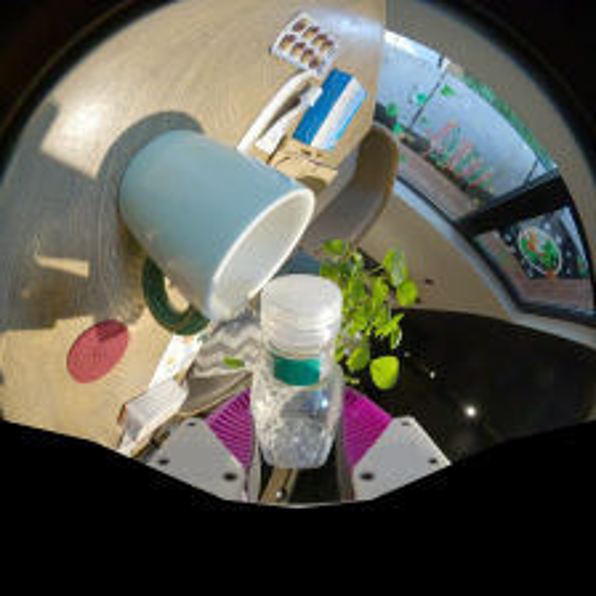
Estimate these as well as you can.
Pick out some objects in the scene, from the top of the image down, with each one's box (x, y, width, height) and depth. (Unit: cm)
- beige chair: [298, 125, 101, 130]; 132.2 cm
- light blue mug: [120, 130, 194, 205]; 8.2 cm
- gray zigzag cushion: [189, 309, 72, 69]; 117.5 cm
- beige chair: [178, 370, 75, 48]; 121.7 cm
- white small box: [120, 380, 66, 62]; 34.1 cm

